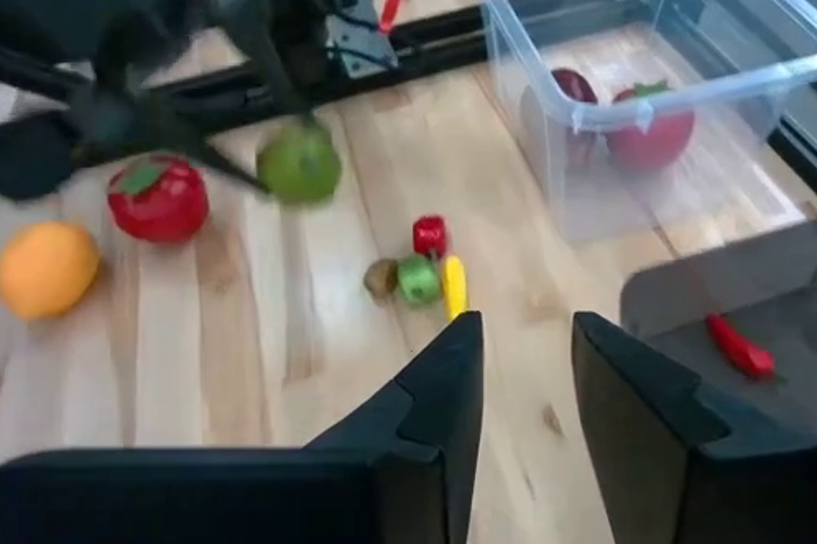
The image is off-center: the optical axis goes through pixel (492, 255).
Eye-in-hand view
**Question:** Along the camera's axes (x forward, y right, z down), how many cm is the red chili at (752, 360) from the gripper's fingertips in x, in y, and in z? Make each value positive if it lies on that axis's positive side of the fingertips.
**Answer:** (22.8, 15.6, 5.2)

